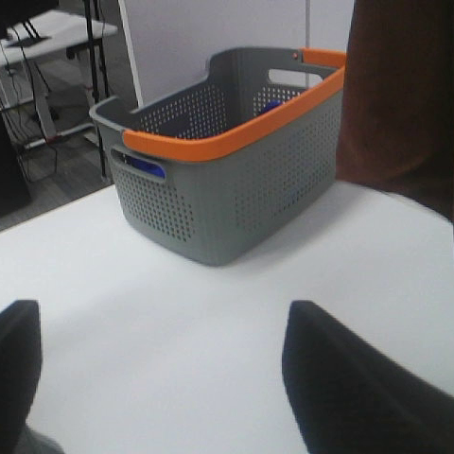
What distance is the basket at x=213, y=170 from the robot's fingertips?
Approx. 17.3 inches
